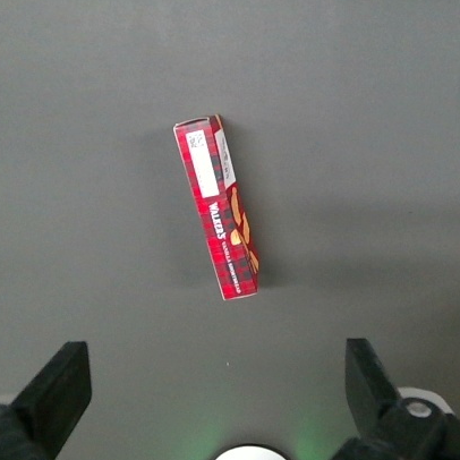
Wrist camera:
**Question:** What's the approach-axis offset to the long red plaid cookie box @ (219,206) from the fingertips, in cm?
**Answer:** 33.7cm.

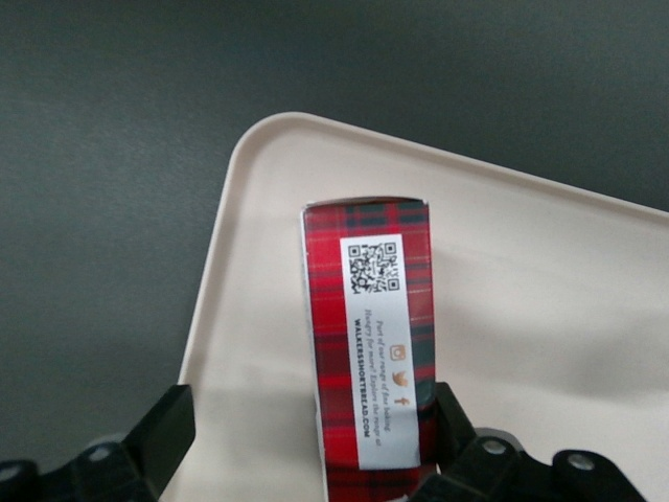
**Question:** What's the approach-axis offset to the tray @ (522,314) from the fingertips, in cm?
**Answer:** 7.7cm.

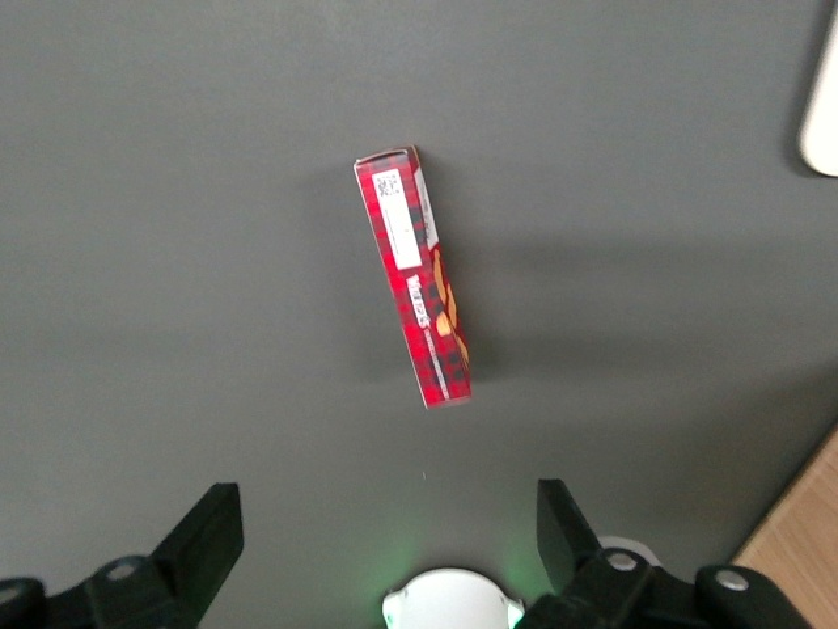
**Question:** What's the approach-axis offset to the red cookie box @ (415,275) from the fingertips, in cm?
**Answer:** 24.6cm.

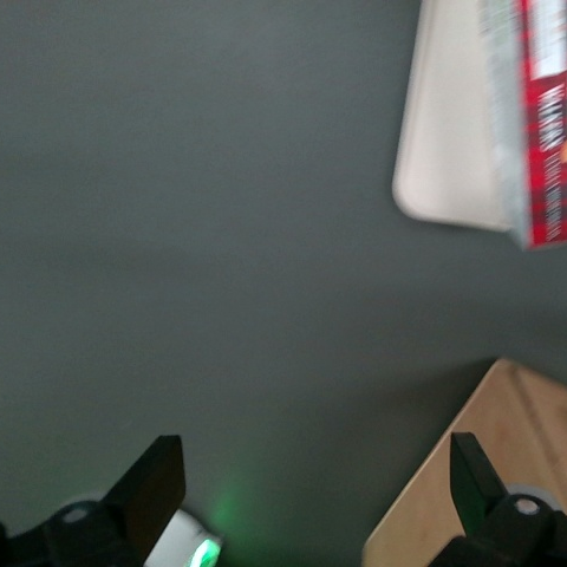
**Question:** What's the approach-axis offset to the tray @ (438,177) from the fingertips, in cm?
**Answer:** 31.5cm.

